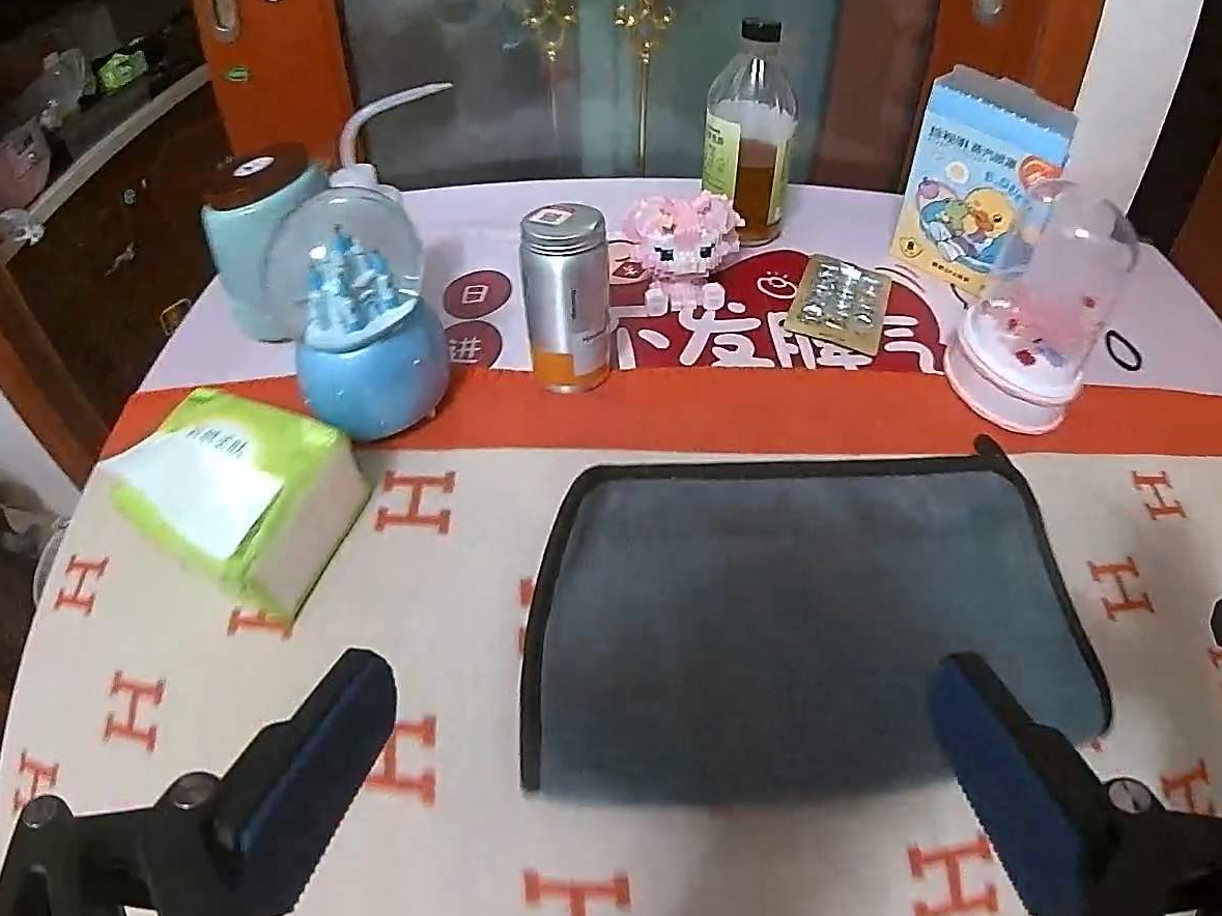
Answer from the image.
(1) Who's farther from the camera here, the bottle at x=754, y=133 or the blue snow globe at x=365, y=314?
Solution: bottle
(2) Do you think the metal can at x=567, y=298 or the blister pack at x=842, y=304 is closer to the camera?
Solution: metal can
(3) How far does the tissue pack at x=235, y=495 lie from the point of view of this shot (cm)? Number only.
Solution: 27.4
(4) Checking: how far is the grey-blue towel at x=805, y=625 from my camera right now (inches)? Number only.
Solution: 12.0
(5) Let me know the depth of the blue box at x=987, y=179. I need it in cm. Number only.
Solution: 42.9
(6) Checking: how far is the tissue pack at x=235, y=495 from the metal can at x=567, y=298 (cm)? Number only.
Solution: 21.3
